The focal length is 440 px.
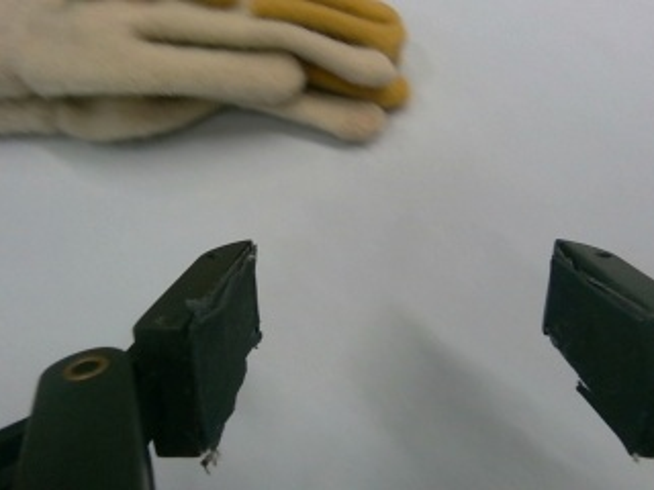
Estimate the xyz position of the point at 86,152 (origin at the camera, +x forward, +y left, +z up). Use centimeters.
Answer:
(19.3, 9.9, 3.9)

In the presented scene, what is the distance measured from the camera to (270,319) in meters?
0.145

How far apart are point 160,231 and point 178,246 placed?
10 millimetres

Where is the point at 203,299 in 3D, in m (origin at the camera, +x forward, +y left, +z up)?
(0.076, 0.020, -0.009)

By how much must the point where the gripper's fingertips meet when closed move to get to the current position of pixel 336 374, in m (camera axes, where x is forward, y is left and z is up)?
(0.023, 0.016, -0.031)

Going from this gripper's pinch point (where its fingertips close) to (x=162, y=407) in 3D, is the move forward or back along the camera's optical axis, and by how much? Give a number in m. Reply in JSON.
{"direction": "back", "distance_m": 0.040}

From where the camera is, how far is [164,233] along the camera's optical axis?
0.167m

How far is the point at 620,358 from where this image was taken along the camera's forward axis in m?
0.072

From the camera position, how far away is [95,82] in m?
0.168

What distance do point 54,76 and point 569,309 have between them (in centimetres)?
18.4

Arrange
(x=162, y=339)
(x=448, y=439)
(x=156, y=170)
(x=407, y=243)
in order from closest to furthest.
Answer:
1. (x=162, y=339)
2. (x=448, y=439)
3. (x=407, y=243)
4. (x=156, y=170)

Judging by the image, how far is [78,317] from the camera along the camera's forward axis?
0.152 m

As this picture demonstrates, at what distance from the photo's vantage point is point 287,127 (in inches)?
7.56

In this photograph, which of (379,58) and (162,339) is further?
(379,58)

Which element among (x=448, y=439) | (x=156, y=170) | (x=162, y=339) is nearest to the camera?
(x=162, y=339)

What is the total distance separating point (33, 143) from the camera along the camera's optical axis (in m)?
0.198

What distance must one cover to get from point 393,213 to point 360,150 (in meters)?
0.034

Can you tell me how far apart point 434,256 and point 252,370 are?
71 mm

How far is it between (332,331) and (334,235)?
0.036m

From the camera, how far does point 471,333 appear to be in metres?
0.137

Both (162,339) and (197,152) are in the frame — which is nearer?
(162,339)

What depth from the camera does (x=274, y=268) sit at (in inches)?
6.12

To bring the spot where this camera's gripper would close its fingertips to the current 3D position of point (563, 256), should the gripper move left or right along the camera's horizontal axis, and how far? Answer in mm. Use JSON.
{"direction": "right", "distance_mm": 32}

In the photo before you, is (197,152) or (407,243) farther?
(197,152)

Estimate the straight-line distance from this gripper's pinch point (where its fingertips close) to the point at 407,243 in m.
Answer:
0.047

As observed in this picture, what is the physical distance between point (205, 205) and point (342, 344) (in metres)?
0.076

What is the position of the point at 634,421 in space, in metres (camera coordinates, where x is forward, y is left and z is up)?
(0.068, -0.050, -0.029)
